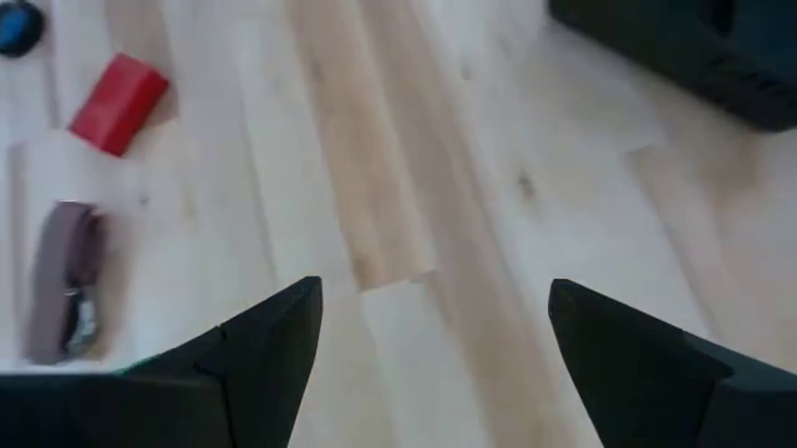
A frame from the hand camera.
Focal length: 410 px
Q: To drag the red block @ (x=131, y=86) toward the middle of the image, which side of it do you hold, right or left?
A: Right
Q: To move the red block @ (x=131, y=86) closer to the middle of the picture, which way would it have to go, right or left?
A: Right
